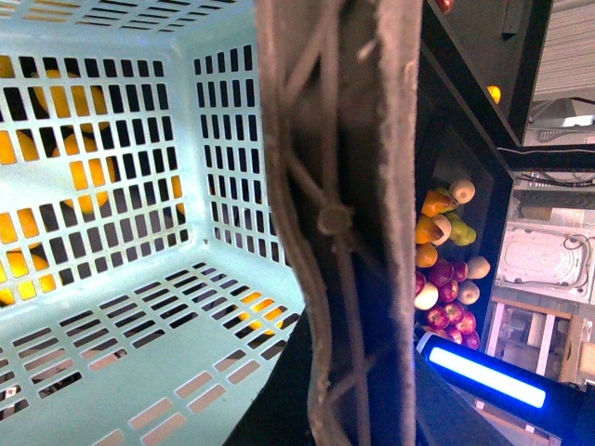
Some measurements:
depth reading for the light bar at <485, 375>: 37 centimetres
pixel <165, 415> z-depth: 21 centimetres
which farther pixel <188, 250> vs pixel <35, 98>: pixel <188, 250>
distance from camera to pixel <137, 76>: 29 centimetres
true distance the light bar at <485, 375> to pixel <223, 111>: 36 centimetres
pixel <138, 395> distance from viewpoint: 22 centimetres
pixel <258, 204> depth: 31 centimetres
